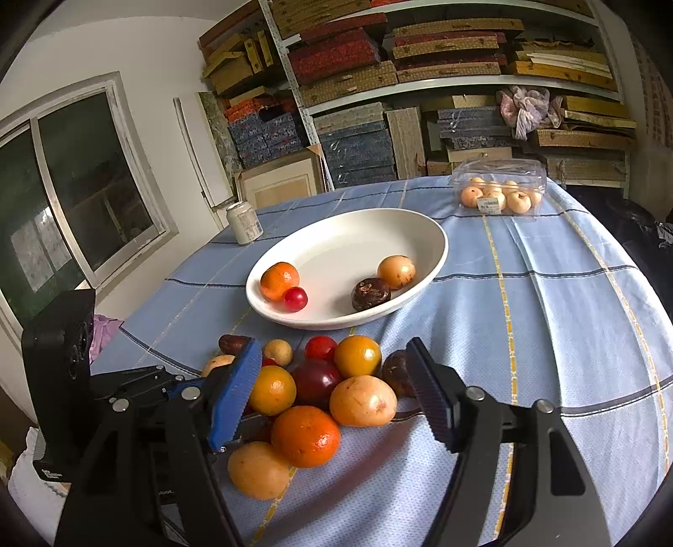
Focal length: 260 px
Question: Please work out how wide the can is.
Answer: It's about 2.5 inches across.

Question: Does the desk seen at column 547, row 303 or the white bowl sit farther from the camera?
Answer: The more distant is the white bowl.

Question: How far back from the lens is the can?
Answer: Close to 20.7 inches.

